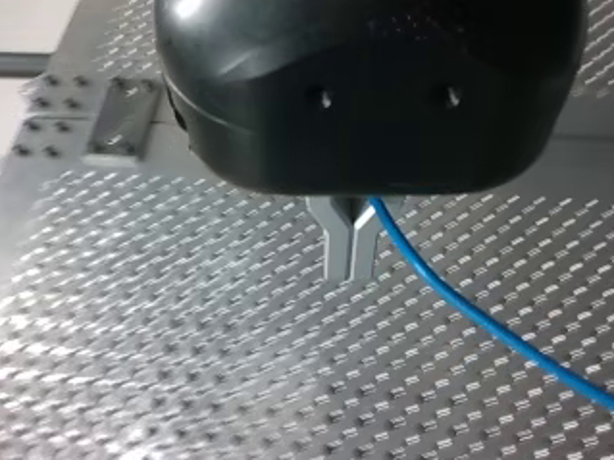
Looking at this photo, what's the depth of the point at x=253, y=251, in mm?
The distance from the camera to the point at x=253, y=251 is 464 mm.
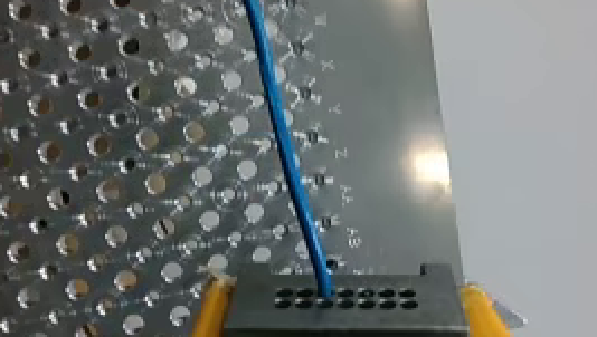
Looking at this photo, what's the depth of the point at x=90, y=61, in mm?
The distance from the camera to the point at x=90, y=61 is 292 mm.
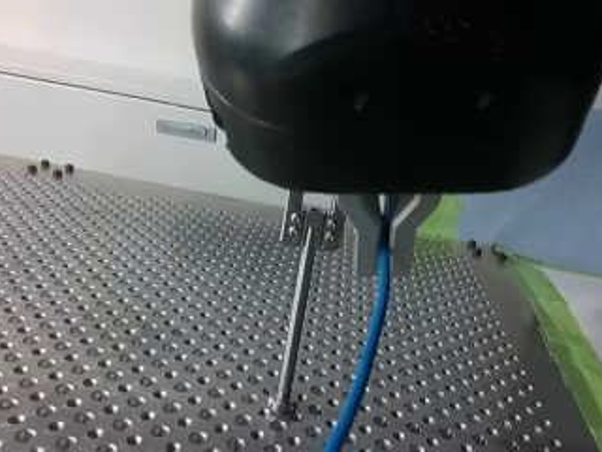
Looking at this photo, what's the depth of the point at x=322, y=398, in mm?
The distance from the camera to the point at x=322, y=398 is 352 mm.
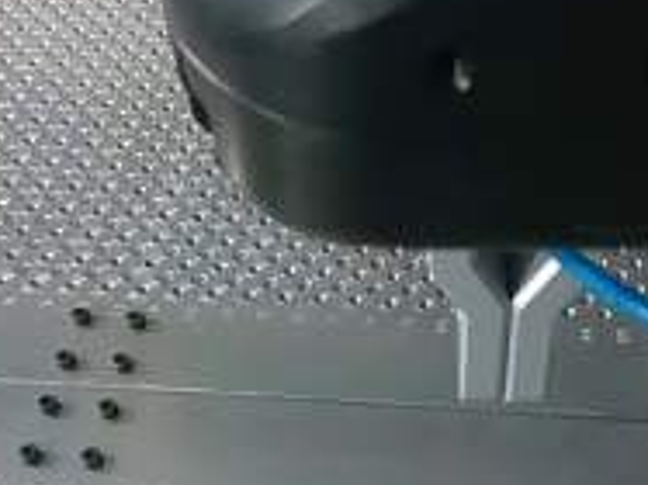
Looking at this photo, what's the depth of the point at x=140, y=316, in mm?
The distance from the camera to the point at x=140, y=316 is 588 mm.
